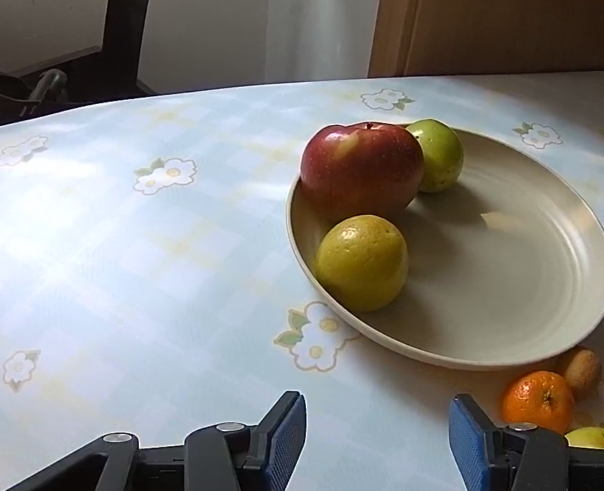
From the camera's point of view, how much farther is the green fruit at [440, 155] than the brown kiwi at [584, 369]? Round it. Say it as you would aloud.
Nine centimetres.

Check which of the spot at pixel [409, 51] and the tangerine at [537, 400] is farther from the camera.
The spot at pixel [409, 51].

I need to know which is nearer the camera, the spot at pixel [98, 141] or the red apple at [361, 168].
The red apple at [361, 168].

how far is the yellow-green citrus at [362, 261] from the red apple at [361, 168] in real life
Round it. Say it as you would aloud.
Six centimetres.

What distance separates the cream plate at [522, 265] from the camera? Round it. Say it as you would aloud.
Twenty-nine centimetres.

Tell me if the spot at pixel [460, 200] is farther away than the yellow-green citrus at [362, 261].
Yes.

